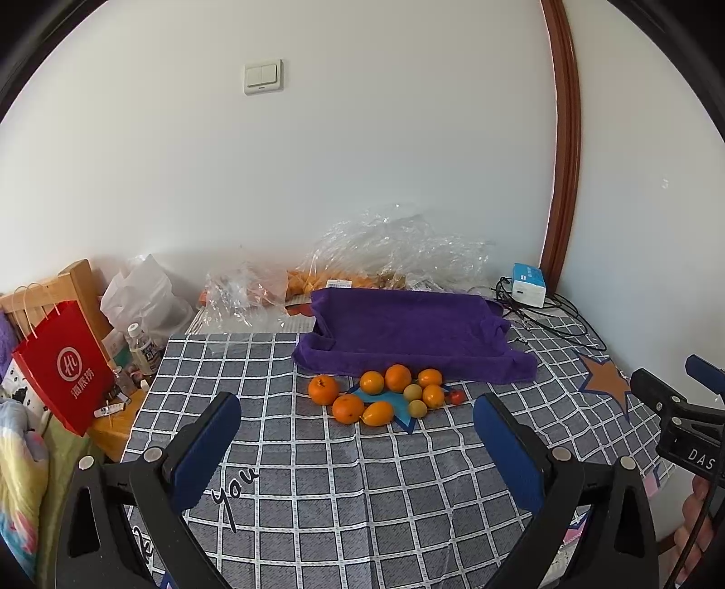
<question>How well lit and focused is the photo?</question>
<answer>Evenly lit and mostly sharp</answer>
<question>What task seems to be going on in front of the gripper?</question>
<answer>Picking up or sorting fruit</answer>
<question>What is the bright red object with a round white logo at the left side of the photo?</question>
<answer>It is a red shopping bag with thin handles.</answer>
<question>What's the distance from my viewpoint to the towel-covered tray near (408, 330) (centimeters)? Reply in plain English.</question>
<answer>Along the camera's viewing axis, the towel-covered tray near (408, 330) is 50.5 centimeters out.</answer>
<question>Compute the depth difference, the spot near (529, 283) minus the point at (180, 442). Answer in centimeters. Reply in plain English.</question>
<answer>Compared with the point at (180, 442), the spot near (529, 283) is farther from the lens by 51.0 centimeters.</answer>
<question>Depth estimate for the checked tablecloth near (362, 475), please. Answer in centimeters. Reply in plain English.</question>
<answer>From the lens, the checked tablecloth near (362, 475) is about 27.3 centimeters away.</answer>
